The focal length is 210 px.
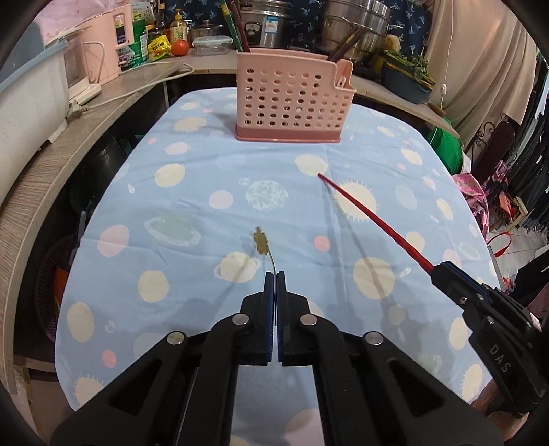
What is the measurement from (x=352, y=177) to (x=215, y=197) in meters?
0.20

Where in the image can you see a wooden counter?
(69, 144)

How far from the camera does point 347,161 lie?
1.038 feet

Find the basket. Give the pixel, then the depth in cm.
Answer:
(292, 100), 27.0 cm

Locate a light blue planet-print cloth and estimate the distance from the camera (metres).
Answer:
[192, 206], 0.236 metres

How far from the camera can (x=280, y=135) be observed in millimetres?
321

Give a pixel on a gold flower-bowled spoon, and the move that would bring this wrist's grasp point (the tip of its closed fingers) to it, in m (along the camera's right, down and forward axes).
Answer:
[261, 242], offset (-0.014, -0.014, 0.090)

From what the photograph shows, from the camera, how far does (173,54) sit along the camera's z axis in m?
0.56

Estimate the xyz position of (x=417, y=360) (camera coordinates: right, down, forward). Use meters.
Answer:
(0.155, 0.151, 0.154)

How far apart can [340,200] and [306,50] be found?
1.04m

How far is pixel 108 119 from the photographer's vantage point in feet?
0.78

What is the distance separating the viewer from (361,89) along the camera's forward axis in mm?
522

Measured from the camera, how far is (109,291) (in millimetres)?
163

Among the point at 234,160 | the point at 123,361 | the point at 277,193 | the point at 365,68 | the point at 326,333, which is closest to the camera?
the point at 326,333

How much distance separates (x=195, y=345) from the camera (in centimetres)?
6.7

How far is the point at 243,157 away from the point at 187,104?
0.828 feet

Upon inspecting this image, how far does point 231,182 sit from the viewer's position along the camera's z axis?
26.5 centimetres

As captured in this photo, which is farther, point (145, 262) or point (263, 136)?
point (263, 136)

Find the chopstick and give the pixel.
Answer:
(374, 220)

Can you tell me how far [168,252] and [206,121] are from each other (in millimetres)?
268

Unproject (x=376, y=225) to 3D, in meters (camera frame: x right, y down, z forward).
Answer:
(0.131, 0.004, 0.251)

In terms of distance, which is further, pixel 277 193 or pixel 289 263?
pixel 277 193
